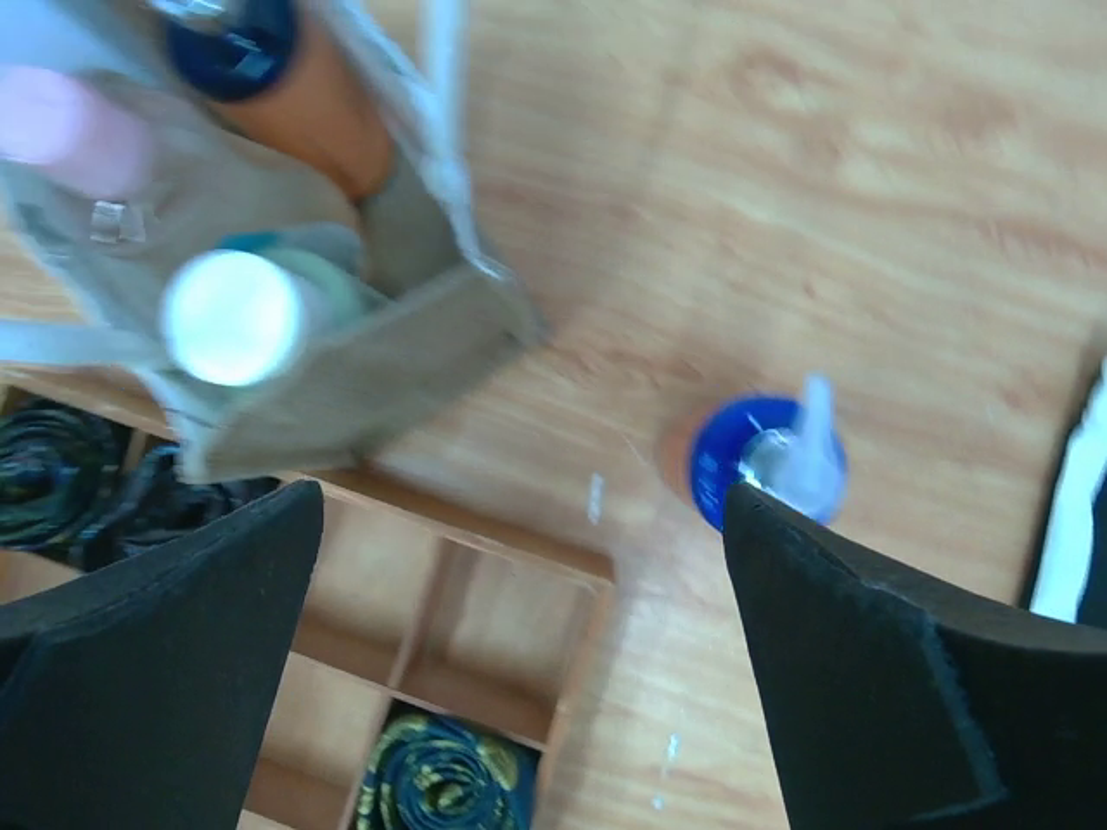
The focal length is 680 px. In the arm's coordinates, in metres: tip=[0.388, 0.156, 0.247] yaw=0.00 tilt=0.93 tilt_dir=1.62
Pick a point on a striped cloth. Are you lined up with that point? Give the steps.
Striped cloth: at (1076, 502)
Where the gripper would land if lowered vertically: (564, 472)
Offset right in the picture ≈ 0.266 m
Offset up in the picture ≈ -0.015 m
Picture right, in the arm's axes = (cos(yaw), sin(yaw)) = (cos(0.00), sin(0.00)) = (1.000, 0.000)
Picture up, in the arm's axes = (-sin(yaw), cos(yaw)) = (0.000, 1.000)
Move = offset right × picture right + offset up × picture up = 0.266 × (1.000, 0.000) + (-0.015) × (0.000, 1.000) = (0.266, -0.015) m
Goal = tip + move = (0.388, 0.156) + (0.266, -0.015) = (0.654, 0.141) m
Distance to move = √(0.266² + (-0.015)²) = 0.266 m
Lined up (within 0.02 m)? 0.266 ≥ 0.02, so no
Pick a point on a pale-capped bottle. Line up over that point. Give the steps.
Pale-capped bottle: at (229, 317)
Where the gripper would land if lowered vertically: (564, 472)
Offset right in the picture ≈ -0.108 m
Offset up in the picture ≈ 0.058 m
Picture right, in the arm's axes = (cos(yaw), sin(yaw)) = (cos(0.00), sin(0.00)) = (1.000, 0.000)
Picture up, in the arm's axes = (-sin(yaw), cos(yaw)) = (0.000, 1.000)
Move = offset right × picture right + offset up × picture up = -0.108 × (1.000, 0.000) + 0.058 × (0.000, 1.000) = (-0.108, 0.058) m
Goal = tip + move = (0.388, 0.156) + (-0.108, 0.058) = (0.280, 0.214) m
Distance to move = √((-0.108)² + 0.058²) = 0.123 m
Lined up before the move (within 0.02 m)? 0.123 ≥ 0.02, so no
